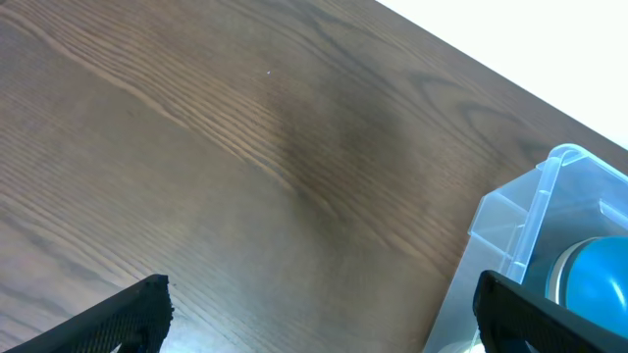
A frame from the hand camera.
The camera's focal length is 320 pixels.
Question: How far does the surface at (92, 25) lie from the point of view of this shot?
Answer: Estimated at 0.418 meters.

Question: Check the photo: how much farther is the surface at (424, 54) than the surface at (45, 327)?
Answer: About 0.189 meters.

Question: From where the camera stands, is the surface at (569, 18) or the surface at (569, 108) closer?
Answer: Closer: the surface at (569, 18)

Question: Estimate how far from the lens the surface at (139, 182) is.
Answer: It's 0.371 meters away.

